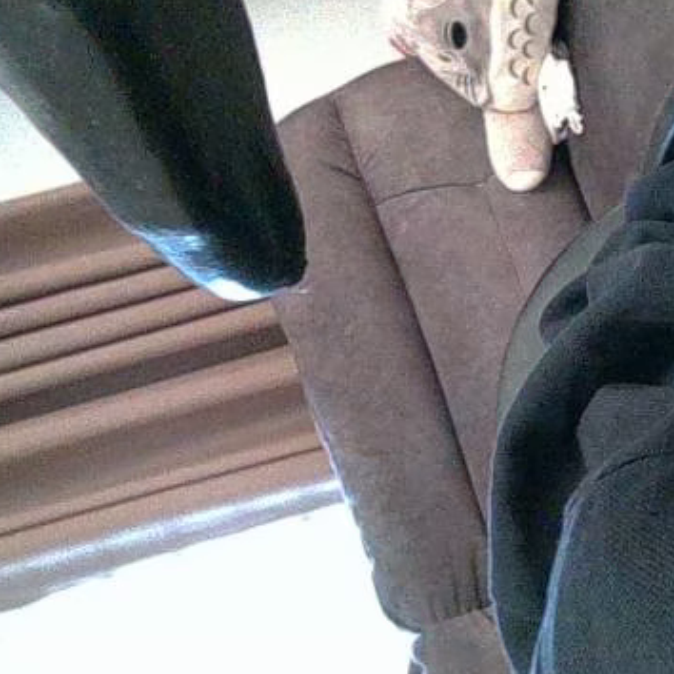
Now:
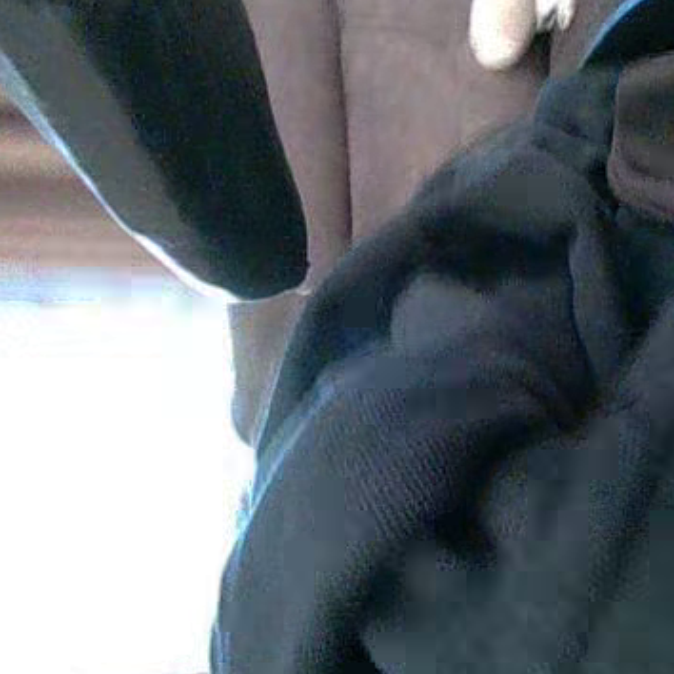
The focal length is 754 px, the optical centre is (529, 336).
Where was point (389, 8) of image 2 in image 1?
[413, 171]
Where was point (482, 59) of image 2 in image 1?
[512, 188]
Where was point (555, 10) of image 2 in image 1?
[566, 122]
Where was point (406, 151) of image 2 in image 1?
[467, 292]
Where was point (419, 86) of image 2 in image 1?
[461, 230]
